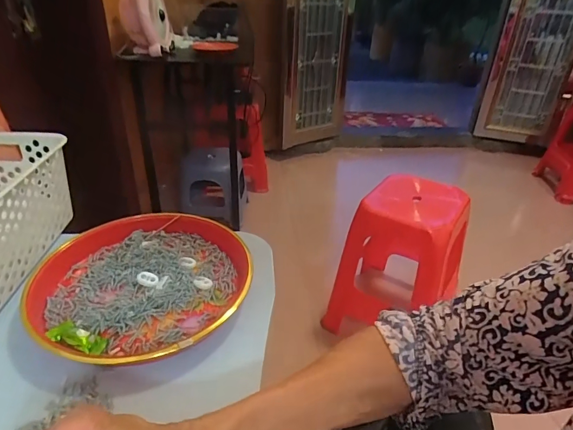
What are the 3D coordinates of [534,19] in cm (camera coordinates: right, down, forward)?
(136.9, -108.2, 215.6)

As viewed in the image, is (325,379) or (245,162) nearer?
(325,379)

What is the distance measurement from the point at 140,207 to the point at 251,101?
880 mm

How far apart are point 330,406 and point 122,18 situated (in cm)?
187.0

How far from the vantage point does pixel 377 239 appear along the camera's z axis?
1428 mm

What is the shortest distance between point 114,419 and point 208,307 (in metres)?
0.176

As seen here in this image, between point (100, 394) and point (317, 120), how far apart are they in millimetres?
2647

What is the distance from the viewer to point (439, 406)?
346 millimetres

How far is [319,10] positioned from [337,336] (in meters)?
1.610

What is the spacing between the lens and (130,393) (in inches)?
12.79

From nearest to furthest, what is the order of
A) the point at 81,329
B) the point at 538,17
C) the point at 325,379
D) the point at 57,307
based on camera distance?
the point at 325,379 < the point at 81,329 < the point at 57,307 < the point at 538,17

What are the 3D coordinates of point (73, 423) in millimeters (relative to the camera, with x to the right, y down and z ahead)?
(-120, 118, 220)

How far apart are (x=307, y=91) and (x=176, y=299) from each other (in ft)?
7.761

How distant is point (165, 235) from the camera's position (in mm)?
502

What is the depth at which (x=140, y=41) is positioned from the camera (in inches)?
65.86

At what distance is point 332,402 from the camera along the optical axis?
0.293 m

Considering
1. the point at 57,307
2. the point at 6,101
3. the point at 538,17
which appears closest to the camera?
the point at 57,307

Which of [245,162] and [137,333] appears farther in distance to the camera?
[245,162]

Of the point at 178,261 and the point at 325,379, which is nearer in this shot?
the point at 325,379

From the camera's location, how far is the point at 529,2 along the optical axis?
6.847 feet

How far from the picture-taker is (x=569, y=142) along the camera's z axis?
82.14 inches

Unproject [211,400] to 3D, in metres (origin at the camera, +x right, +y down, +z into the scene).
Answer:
(-0.066, 0.163, 0.343)

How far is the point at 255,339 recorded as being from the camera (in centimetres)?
38.0
